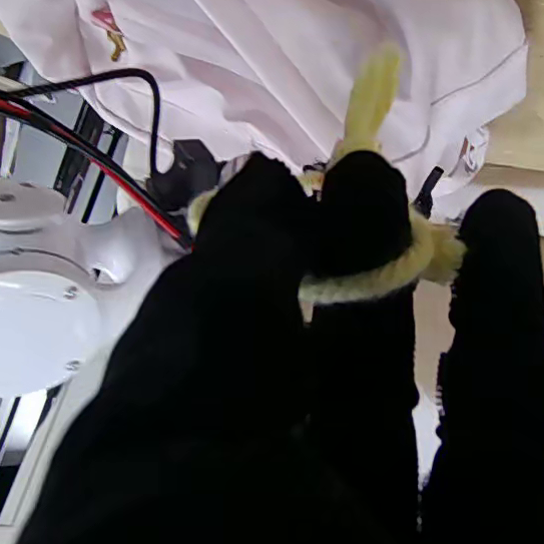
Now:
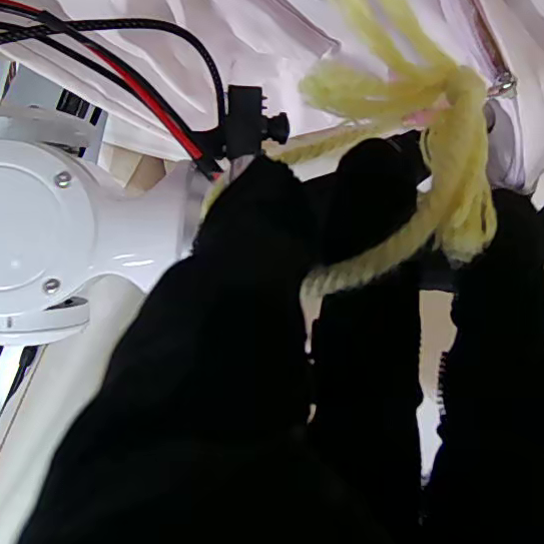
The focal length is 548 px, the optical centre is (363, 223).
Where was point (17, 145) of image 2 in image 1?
moved
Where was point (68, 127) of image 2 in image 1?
moved
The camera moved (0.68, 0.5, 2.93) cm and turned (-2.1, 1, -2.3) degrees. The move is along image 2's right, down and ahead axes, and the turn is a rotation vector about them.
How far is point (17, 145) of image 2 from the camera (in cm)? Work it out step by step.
Match in image 1: it moved, so can't triangulate
Depth ≈ 21.9 cm
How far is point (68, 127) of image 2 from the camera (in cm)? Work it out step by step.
Match in image 1: it moved, so can't triangulate
Depth ≈ 25.1 cm
